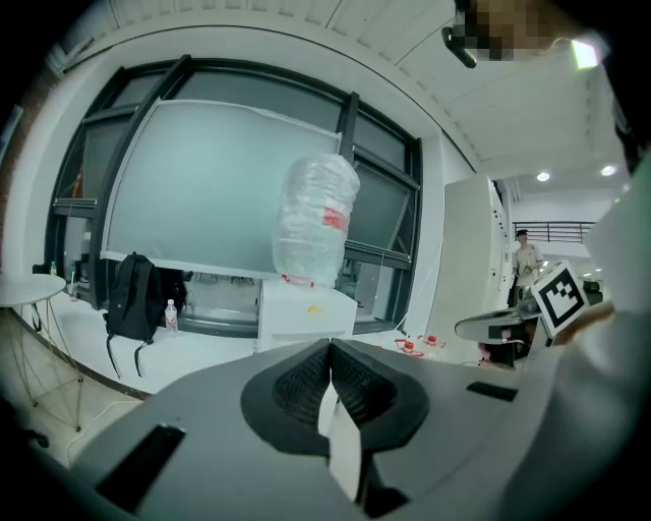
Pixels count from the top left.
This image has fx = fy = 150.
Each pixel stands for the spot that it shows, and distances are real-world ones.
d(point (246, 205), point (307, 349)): 102.3 centimeters
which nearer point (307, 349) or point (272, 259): point (307, 349)
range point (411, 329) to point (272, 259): 136.5 centimeters
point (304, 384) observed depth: 7.6 centimeters
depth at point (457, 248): 101.9 centimeters
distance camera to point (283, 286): 48.8 centimeters
